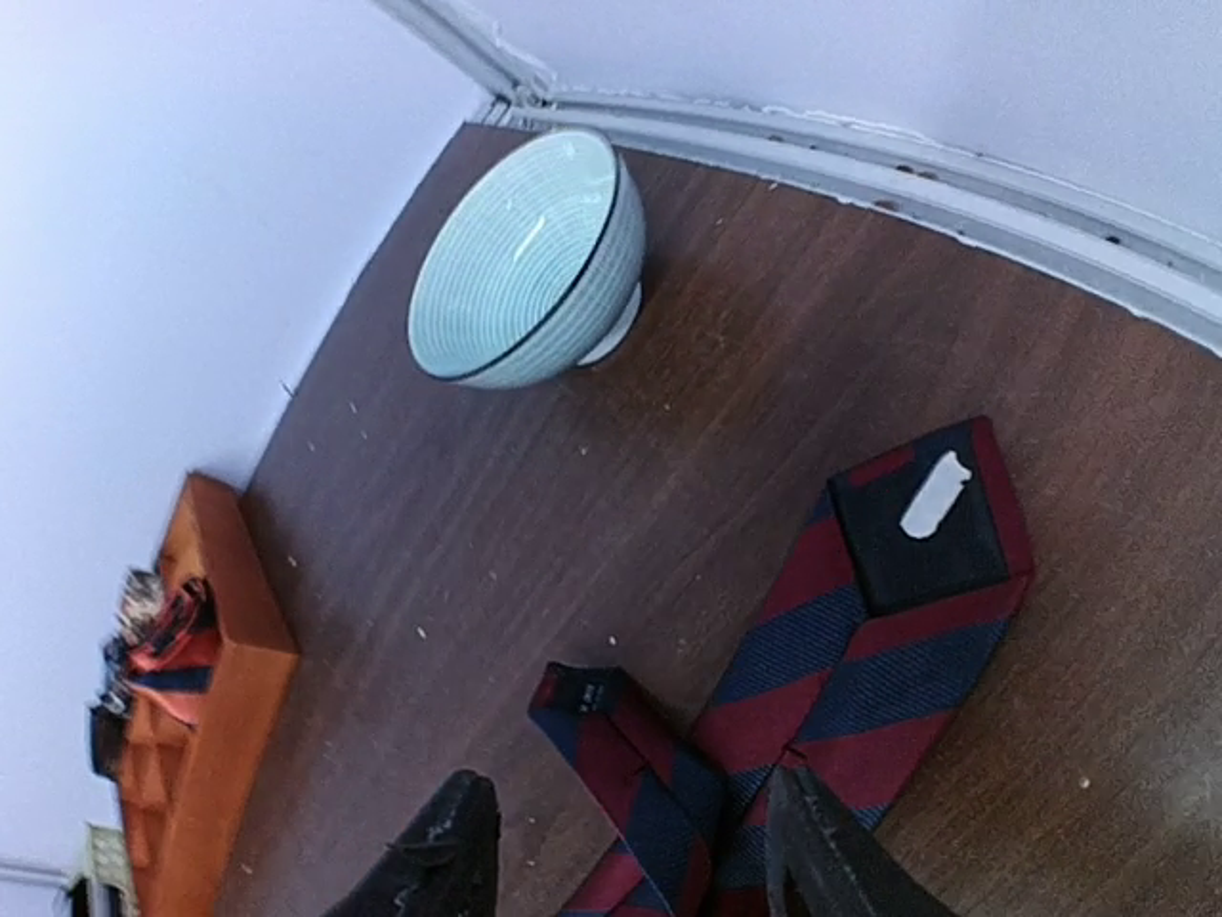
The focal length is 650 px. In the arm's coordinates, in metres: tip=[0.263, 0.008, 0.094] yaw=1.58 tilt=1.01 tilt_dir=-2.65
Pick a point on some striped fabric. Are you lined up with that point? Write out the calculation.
Striped fabric: at (837, 686)
Spot straight below the gripper: (825, 764)
Gap right in the picture: about 0.007 m
Gap up in the picture: about 0.021 m
Picture right, in the arm's axes = (cos(yaw), sin(yaw)) = (cos(1.58), sin(1.58)) = (-0.009, 1.000)
Picture up, in the arm's axes = (-sin(yaw), cos(yaw)) = (-1.000, -0.009)
Move = gap right * picture right + gap up * picture up = 0.007 * (-0.009, 1.000) + 0.021 * (-1.000, -0.009) = (-0.021, 0.007) m
Goal = tip + move = (0.263, 0.008) + (-0.021, 0.007) = (0.242, 0.015) m
Distance to move = sqrt((-0.021)^2 + 0.007^2) = 0.022 m
Lined up (within 0.02 m)? 0.022 >= 0.02, so no
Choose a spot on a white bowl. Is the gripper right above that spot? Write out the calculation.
White bowl: at (527, 295)
Spot straight below the gripper: (825, 764)
Gap right in the picture: about -0.104 m
Gap up in the picture: about 0.195 m
Picture right, in the arm's axes = (cos(yaw), sin(yaw)) = (cos(1.58), sin(1.58)) = (-0.009, 1.000)
Picture up, in the arm's axes = (-sin(yaw), cos(yaw)) = (-1.000, -0.009)
Move = gap right * picture right + gap up * picture up = -0.104 * (-0.009, 1.000) + 0.195 * (-1.000, -0.009) = (-0.194, -0.106) m
Goal = tip + move = (0.263, 0.008) + (-0.194, -0.106) = (0.069, -0.098) m
Distance to move = sqrt((-0.194)^2 + (-0.106)^2) = 0.221 m
Lined up (within 0.02 m)? 0.221 >= 0.02, so no
